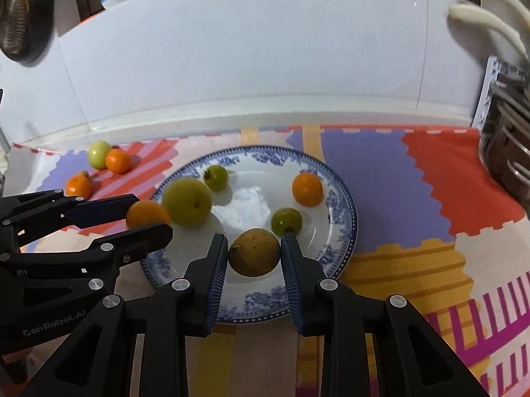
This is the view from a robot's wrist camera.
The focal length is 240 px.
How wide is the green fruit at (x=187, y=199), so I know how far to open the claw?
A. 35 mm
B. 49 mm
B.

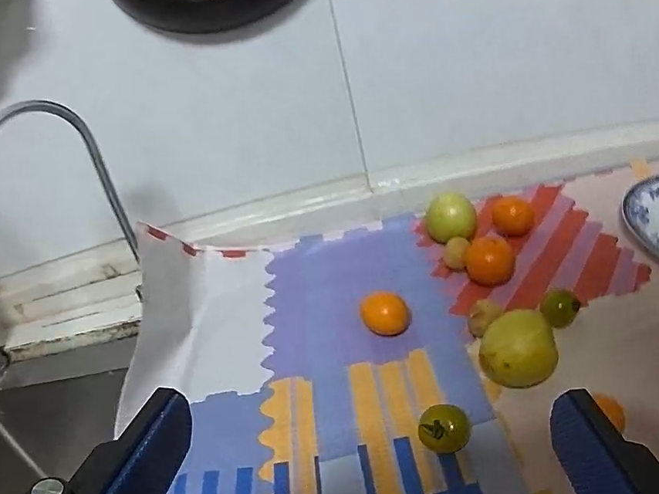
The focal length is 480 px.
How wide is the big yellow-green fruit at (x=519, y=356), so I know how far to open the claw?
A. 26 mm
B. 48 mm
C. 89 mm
B.

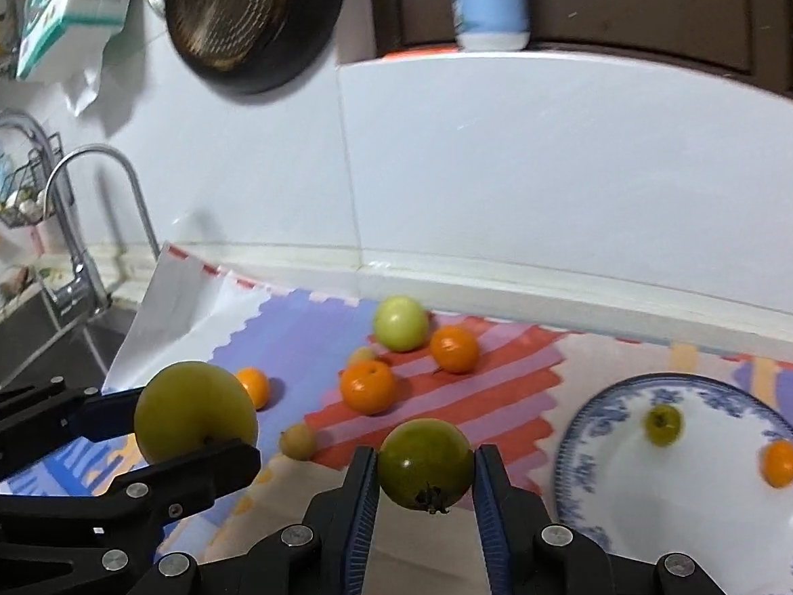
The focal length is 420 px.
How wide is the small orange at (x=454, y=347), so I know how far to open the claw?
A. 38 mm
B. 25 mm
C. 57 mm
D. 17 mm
A.

